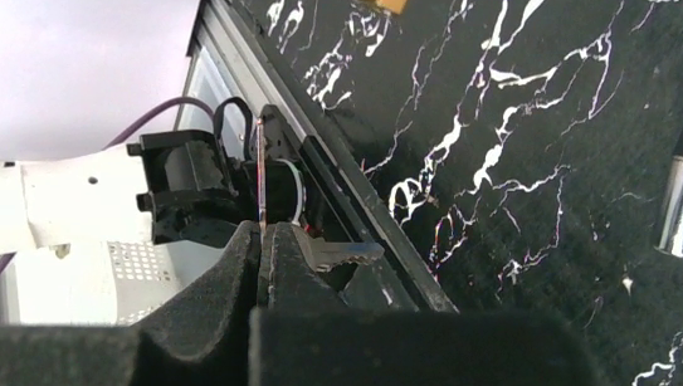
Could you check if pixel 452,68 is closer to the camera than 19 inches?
yep
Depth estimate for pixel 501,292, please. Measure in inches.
roughly 12.8 inches
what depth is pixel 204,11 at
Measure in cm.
roughly 67.4 centimetres
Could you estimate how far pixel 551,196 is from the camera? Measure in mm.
roughly 298 millimetres
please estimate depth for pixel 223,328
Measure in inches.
roughly 2.9 inches
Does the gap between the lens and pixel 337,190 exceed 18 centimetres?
yep
